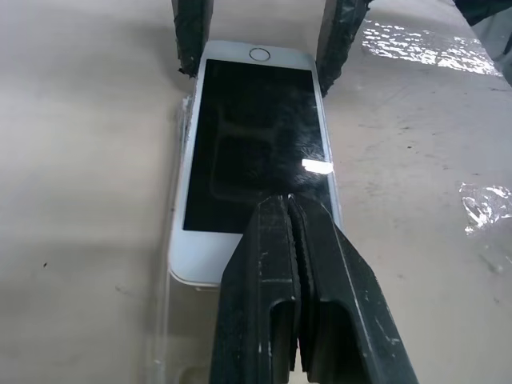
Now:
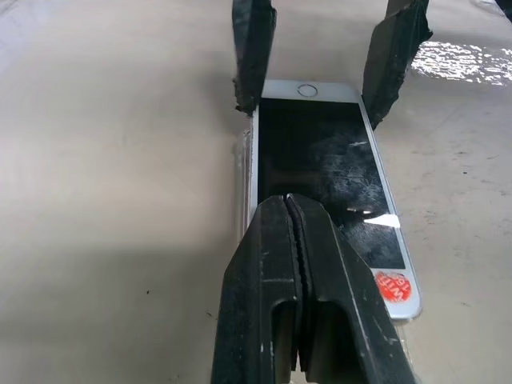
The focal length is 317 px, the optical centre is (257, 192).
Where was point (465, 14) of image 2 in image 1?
[418, 1]
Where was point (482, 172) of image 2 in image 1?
[425, 147]
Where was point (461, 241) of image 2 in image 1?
[401, 213]
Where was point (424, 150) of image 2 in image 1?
[370, 124]
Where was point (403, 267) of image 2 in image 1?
hidden
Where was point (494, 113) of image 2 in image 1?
[440, 92]
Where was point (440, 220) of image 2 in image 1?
[381, 192]
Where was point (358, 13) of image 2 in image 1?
out of view
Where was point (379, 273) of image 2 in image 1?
hidden
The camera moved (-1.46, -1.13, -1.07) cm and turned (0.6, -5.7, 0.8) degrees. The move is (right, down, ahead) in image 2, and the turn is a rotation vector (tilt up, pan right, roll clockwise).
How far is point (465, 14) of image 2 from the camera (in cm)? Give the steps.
In image 1: (418, 1)
Lens distortion: small
Without the rotation = (418, 1) rotated by (-0.6, 5.7, -0.8) degrees = (456, -8)
Shift in y = -8 - 14 = -22 px
Pixels from centre = -8 - 192 = -200 px
Depth = (focal length * move down - pixels from centre * move ahead) / shift = (317 * (-1.13) - (-200) * (-1.07)) / (-22) = (-358.21 - 214) / (-22) = -572.21 / (-22) = 26.0 cm
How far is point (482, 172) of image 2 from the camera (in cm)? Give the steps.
In image 1: (425, 147)
Lens distortion: small
Without the rotation = (425, 147) rotated by (-0.6, 5.7, -0.8) degrees = (467, 145)
Shift in y = 145 - 172 = -27 px
Pixels from centre = 145 - 192 = -47 px
Depth = (focal length * move down - pixels from centre * move ahead) / shift = (317 * (-1.13) - (-47) * (-1.07)) / (-27) = (-358.21 - 50.29) / (-27) = -408.5 / (-27) = 15.1 cm
